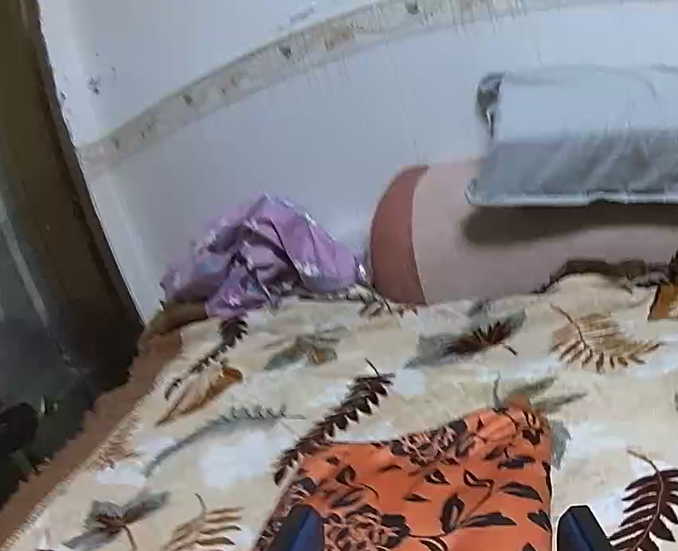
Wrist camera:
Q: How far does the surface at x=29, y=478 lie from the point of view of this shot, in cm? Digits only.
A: 68.4
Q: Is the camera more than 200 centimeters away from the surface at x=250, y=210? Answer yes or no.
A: no
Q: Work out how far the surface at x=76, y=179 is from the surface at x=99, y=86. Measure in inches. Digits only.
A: 11.5
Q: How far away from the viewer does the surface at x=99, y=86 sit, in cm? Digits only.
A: 129.2
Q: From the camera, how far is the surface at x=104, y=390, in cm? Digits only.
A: 128.3
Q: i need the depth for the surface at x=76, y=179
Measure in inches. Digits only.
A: 50.2
